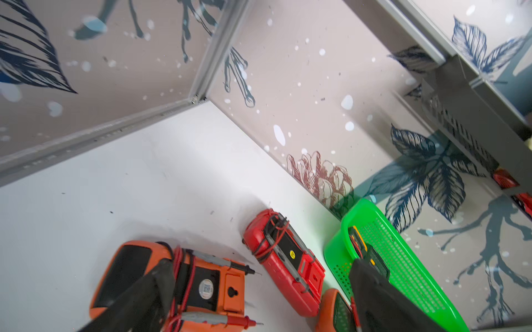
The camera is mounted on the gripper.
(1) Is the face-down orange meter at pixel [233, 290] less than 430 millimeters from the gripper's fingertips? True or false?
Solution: True
